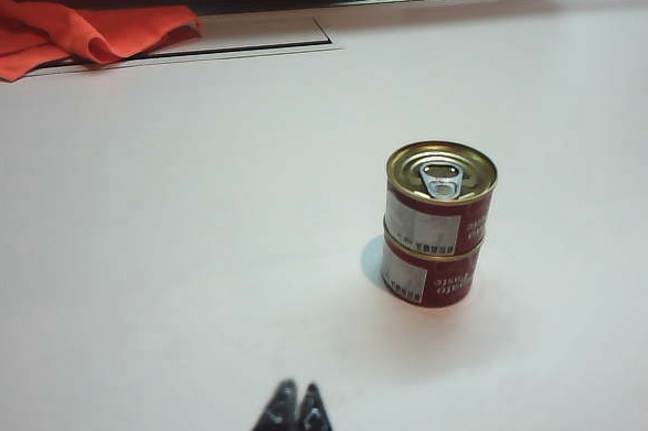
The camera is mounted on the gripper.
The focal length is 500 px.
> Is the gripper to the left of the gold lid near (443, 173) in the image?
Yes
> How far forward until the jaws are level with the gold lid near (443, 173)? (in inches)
6.0
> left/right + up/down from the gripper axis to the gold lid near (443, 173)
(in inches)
right by 2.1, then down by 1.0
